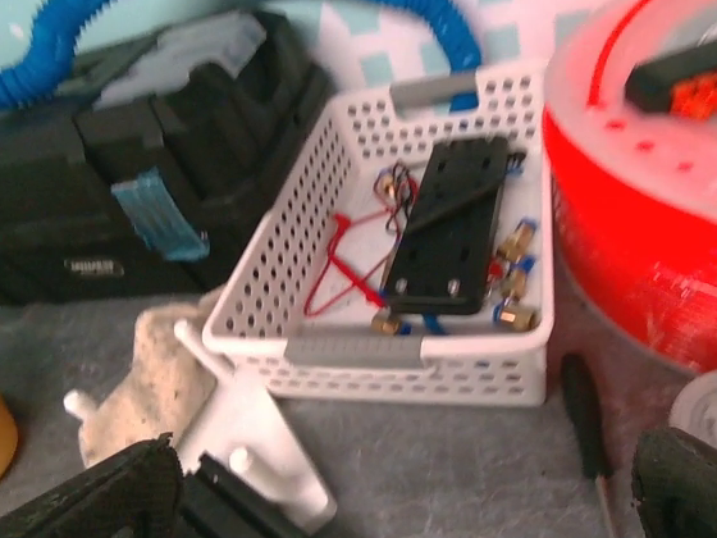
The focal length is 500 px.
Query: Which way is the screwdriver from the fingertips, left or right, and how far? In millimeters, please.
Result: 106 millimeters right
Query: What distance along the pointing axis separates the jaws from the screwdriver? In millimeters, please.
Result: 155 millimeters
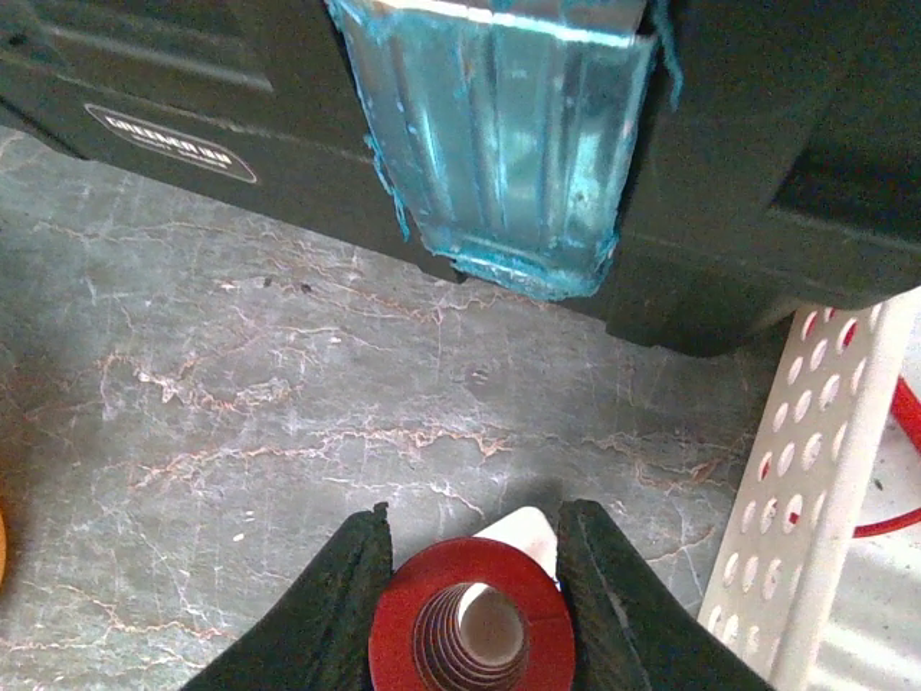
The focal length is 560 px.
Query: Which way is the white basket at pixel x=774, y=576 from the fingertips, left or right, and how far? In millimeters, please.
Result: 63 millimeters right
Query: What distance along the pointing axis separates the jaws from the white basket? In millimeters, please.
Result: 9 millimeters
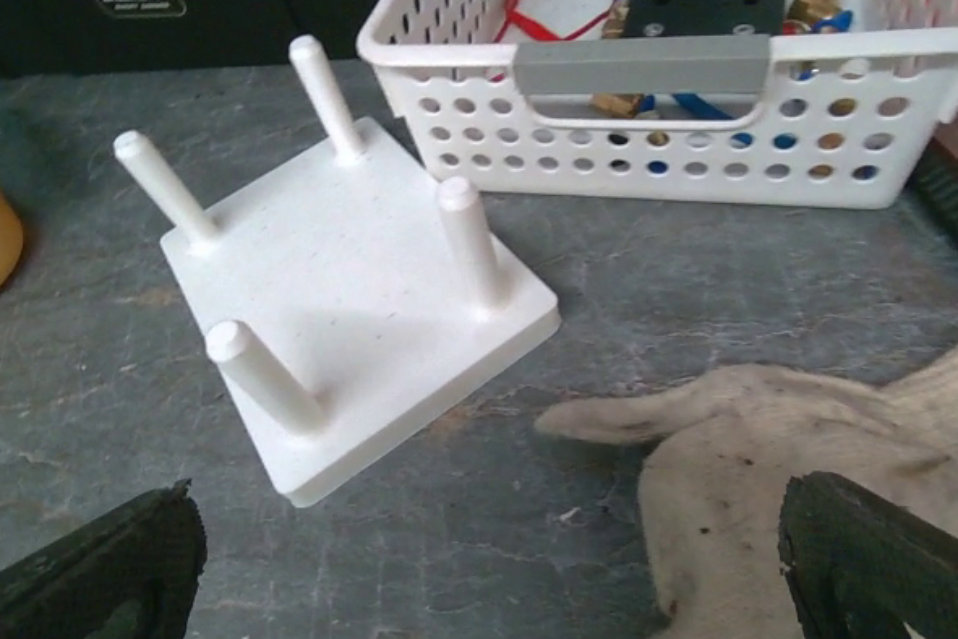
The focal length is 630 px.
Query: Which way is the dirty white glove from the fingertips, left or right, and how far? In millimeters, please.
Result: 75 millimeters right
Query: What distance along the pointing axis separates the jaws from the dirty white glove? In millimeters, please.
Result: 69 millimeters
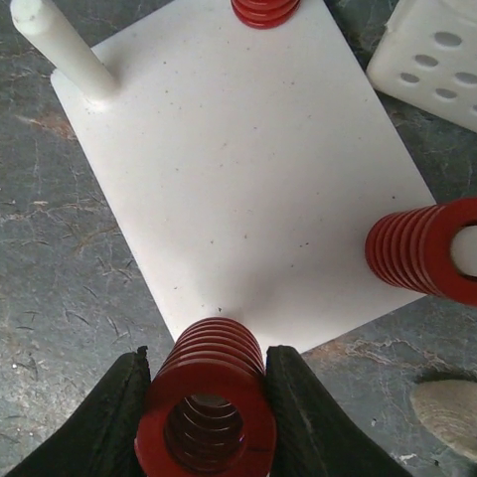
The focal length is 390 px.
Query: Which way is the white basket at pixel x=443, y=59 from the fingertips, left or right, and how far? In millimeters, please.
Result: 78 millimeters right
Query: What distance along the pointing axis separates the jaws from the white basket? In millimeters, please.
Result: 67 millimeters
